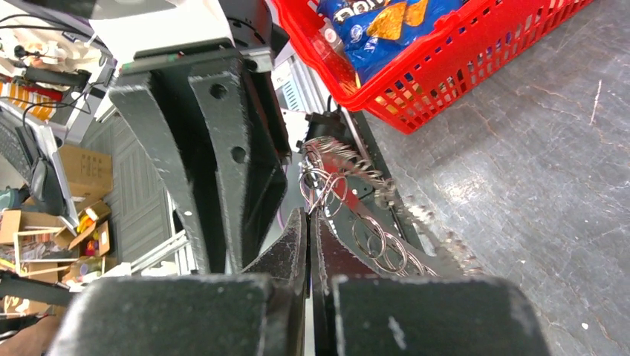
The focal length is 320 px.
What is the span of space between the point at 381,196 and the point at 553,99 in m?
0.307

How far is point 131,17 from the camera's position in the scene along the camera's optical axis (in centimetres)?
14.2

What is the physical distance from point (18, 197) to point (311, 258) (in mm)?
3655

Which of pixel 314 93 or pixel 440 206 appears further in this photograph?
pixel 314 93

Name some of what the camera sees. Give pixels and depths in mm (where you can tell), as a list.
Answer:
- red plastic basket [416,104]: 500 mm
- keyring [334,174]

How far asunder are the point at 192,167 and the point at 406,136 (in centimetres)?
49.4

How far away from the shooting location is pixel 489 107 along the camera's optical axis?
530 mm

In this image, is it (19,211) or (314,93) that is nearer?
(314,93)

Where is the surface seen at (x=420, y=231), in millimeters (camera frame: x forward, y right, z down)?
(549, 183, 90)

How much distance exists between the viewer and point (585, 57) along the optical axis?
475 millimetres

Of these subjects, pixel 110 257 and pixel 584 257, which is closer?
pixel 584 257

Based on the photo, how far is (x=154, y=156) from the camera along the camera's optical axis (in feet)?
0.526

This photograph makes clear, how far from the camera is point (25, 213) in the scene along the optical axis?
2.546 meters

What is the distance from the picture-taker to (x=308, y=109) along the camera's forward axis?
0.725 m

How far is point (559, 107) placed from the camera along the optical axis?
18.83 inches

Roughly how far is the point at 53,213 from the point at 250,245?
54.6cm

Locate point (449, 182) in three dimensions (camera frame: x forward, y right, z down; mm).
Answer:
(540, 230, 6)

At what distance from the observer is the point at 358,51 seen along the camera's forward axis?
1.647 ft
